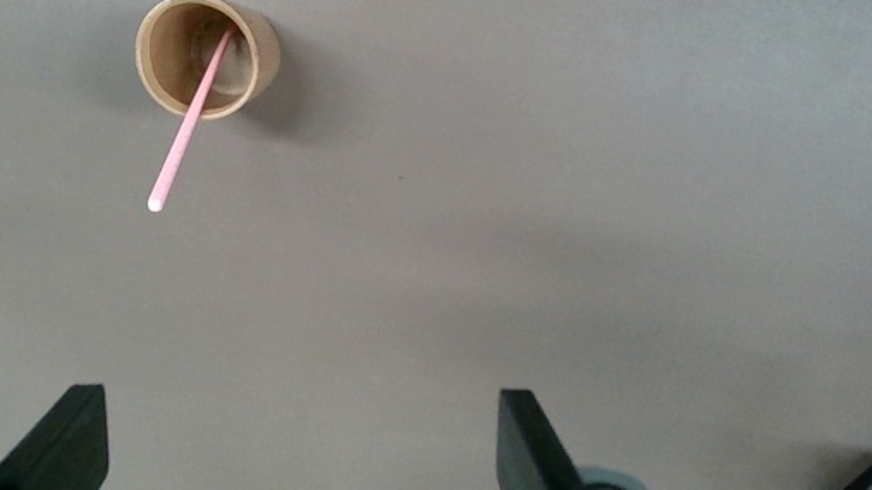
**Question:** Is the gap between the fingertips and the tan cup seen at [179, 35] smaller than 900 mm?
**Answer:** Yes.

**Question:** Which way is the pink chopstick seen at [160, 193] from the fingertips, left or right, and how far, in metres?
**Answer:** Left 0.100 m.

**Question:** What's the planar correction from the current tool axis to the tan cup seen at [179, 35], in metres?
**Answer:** Left 0.117 m, then up 0.116 m.

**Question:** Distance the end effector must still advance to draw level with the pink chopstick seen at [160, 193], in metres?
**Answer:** 0.230 m.

